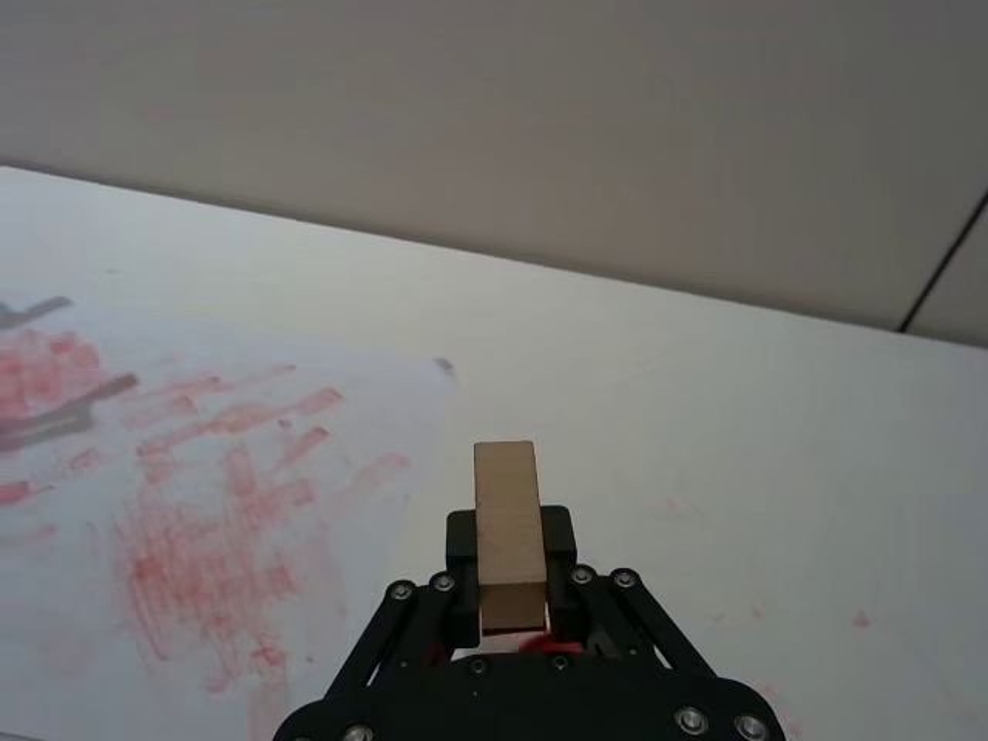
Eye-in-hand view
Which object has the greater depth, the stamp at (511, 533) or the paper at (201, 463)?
The paper.
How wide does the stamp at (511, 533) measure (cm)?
1.8 cm.
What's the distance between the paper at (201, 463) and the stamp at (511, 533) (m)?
0.190 m.
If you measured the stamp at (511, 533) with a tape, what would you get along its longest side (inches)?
2.0 in.
